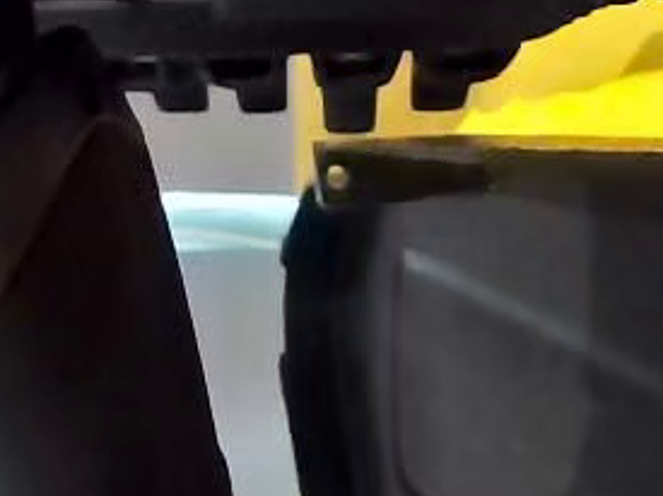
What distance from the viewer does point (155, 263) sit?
0.239 feet

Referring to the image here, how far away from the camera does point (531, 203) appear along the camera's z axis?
0.272ft

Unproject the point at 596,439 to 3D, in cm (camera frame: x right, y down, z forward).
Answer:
(2.7, 2.0, 8.4)

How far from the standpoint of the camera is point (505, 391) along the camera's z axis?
93 mm

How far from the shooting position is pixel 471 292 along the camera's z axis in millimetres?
94

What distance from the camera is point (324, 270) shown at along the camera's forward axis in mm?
117

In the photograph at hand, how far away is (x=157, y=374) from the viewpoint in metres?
0.073

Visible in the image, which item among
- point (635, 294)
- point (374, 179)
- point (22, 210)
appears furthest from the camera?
point (374, 179)

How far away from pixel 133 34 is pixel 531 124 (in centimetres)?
13.0

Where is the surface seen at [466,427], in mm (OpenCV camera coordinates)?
(17, 23, 100)

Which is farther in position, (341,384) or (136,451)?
(341,384)

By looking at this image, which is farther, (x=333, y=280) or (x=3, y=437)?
(x=333, y=280)

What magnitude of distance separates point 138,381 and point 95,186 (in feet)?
0.064

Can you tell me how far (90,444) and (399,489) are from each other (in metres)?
0.061

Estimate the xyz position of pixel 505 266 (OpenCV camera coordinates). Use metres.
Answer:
(0.020, 0.002, 0.088)

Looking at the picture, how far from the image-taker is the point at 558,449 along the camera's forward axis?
89mm

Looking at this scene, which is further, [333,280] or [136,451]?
[333,280]

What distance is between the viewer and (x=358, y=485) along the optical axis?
0.120 metres

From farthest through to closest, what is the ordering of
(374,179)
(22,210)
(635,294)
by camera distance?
1. (374,179)
2. (635,294)
3. (22,210)

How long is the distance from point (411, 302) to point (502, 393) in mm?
18

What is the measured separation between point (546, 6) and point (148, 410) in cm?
5.6

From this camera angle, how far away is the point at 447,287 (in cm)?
9.8

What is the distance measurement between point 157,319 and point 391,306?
4.4 centimetres
